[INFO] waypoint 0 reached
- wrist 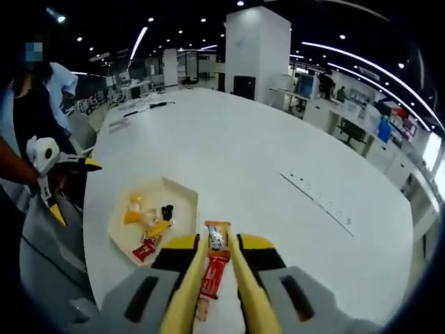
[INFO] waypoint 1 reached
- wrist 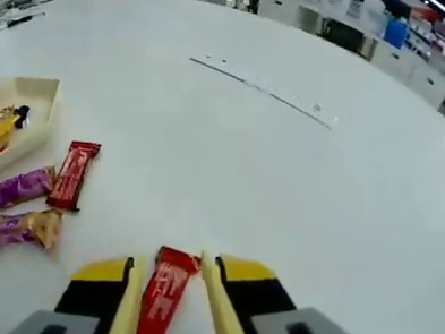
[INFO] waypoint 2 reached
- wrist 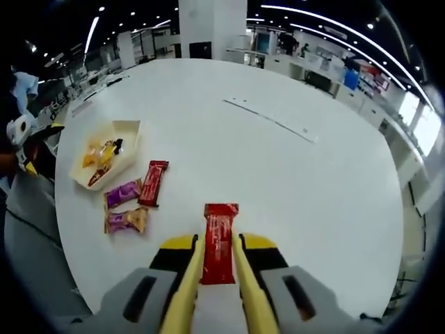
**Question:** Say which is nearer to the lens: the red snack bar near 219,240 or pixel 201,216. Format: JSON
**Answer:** {"value": "red snack bar near 219,240"}

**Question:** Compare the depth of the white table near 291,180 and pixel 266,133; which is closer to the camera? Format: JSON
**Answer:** {"value": "white table near 291,180"}

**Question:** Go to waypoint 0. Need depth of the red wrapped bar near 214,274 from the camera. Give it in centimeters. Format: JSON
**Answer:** {"value_cm": 19.8}

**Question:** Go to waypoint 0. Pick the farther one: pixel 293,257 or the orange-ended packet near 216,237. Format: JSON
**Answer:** {"value": "pixel 293,257"}

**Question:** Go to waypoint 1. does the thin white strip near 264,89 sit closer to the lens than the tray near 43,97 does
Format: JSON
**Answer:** {"value": false}

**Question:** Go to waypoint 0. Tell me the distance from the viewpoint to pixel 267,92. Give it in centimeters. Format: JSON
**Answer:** {"value_cm": 252.1}

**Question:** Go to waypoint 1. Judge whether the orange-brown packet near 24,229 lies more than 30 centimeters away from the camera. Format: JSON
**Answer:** {"value": false}

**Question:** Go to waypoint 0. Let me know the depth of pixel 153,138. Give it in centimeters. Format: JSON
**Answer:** {"value_cm": 56.8}

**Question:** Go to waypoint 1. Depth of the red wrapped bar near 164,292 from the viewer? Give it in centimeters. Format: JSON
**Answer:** {"value_cm": 15.0}

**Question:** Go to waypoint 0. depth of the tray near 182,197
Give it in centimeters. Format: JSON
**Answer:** {"value_cm": 32.7}

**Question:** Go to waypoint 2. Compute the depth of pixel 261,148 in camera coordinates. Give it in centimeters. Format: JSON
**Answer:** {"value_cm": 28.1}

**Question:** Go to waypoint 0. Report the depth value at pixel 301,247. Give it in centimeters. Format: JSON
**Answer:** {"value_cm": 23.7}

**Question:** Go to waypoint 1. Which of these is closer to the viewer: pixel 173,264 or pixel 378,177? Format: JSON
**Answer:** {"value": "pixel 173,264"}

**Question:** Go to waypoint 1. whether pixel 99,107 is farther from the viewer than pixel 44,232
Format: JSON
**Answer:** {"value": true}

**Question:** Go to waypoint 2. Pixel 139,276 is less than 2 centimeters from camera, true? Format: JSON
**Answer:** {"value": false}

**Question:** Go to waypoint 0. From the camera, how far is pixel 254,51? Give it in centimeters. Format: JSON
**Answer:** {"value_cm": 201.4}

